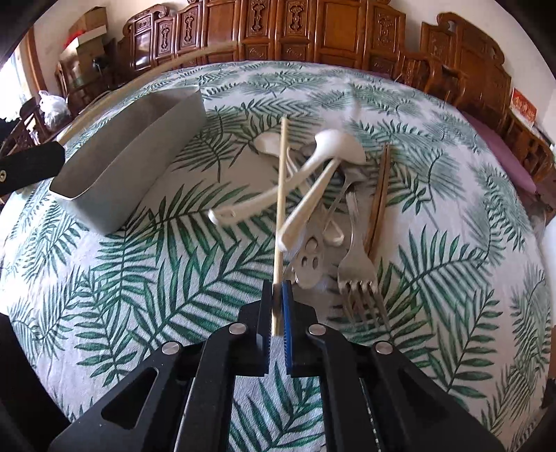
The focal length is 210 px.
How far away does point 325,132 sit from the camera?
179 millimetres

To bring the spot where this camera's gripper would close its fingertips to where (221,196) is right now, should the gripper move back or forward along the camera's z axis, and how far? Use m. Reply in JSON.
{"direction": "forward", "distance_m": 0.045}

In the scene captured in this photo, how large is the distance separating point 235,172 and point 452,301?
0.712 ft

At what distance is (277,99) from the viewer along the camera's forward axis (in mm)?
287

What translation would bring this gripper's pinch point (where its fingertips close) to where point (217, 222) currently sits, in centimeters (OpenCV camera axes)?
(-4.6, -4.6, 2.8)

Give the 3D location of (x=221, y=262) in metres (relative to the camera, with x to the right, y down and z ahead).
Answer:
(-0.037, 0.019, 0.141)

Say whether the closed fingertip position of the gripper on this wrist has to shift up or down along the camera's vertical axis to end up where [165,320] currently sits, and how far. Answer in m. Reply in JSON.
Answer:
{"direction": "down", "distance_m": 0.019}

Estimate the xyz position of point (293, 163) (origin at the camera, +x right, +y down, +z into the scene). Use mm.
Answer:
(14, -61, 177)

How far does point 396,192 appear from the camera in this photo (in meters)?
0.175

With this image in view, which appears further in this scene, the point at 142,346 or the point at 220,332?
the point at 142,346

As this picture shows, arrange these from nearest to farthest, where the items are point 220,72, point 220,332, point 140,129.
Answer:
point 220,332
point 140,129
point 220,72

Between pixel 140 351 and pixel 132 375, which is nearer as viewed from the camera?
pixel 132 375

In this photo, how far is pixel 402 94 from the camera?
0.357 meters

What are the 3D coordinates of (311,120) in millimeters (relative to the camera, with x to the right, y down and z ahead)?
(45, -147, 245)

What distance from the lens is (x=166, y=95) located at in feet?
0.754

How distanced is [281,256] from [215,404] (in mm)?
97

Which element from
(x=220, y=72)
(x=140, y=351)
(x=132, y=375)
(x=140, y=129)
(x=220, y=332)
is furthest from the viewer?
(x=220, y=72)

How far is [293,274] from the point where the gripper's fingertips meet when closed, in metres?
0.015

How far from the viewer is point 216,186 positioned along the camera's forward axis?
0.593ft

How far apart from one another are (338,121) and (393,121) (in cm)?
10.4

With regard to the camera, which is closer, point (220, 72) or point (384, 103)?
point (384, 103)

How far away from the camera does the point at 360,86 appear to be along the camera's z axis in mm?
350

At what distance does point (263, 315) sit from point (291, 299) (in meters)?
0.018

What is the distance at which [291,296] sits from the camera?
10.6 centimetres

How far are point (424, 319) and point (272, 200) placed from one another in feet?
0.473

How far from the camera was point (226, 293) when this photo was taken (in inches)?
5.09

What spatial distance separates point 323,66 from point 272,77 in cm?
20.0
